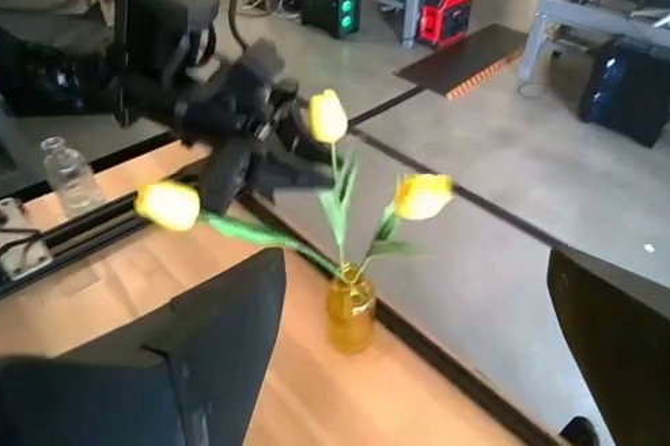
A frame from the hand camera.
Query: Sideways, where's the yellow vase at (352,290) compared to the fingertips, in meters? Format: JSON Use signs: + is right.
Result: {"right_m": -0.033}
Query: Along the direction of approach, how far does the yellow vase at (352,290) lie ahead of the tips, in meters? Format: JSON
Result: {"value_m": 0.359}
